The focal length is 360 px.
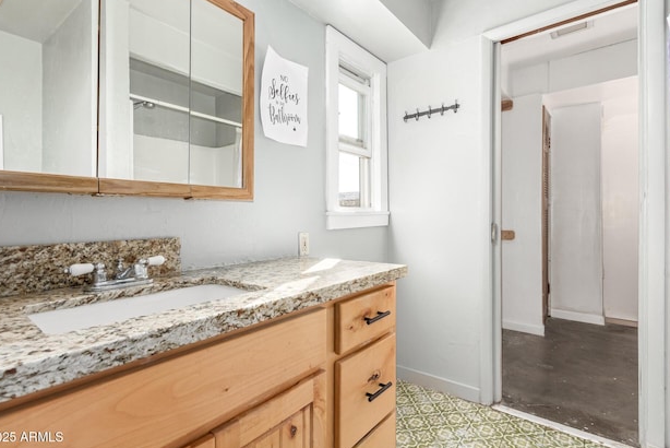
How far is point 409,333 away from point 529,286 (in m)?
1.56

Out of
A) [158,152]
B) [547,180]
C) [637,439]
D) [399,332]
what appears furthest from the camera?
[547,180]

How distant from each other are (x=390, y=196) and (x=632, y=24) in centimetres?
223

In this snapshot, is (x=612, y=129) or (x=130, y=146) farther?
(x=612, y=129)

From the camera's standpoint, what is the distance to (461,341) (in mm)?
2139

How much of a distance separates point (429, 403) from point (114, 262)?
181 centimetres

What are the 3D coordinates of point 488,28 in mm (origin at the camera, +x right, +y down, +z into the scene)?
(861, -1093, 2029)

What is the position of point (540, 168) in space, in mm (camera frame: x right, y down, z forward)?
(1813, -485, 3182)

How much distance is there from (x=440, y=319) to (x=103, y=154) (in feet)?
6.36

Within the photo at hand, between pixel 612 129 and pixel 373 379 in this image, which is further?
pixel 612 129

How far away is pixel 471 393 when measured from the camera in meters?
2.08

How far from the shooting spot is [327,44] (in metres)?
1.95

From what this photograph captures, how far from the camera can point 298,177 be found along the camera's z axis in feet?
5.88

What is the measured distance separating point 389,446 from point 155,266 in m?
1.06

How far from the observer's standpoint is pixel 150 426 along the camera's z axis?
2.07ft

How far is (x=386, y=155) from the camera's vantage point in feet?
8.03

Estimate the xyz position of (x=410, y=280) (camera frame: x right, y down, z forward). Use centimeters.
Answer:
(49, 36, 234)

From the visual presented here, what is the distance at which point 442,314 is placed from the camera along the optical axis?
2.22 metres

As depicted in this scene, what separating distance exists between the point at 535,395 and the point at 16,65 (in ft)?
9.04

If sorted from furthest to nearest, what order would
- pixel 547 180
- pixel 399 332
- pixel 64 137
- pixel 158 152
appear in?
pixel 547 180 > pixel 399 332 > pixel 158 152 > pixel 64 137

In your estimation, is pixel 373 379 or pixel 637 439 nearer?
pixel 373 379

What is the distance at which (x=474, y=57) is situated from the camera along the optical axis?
207 cm

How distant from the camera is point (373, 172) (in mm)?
2399
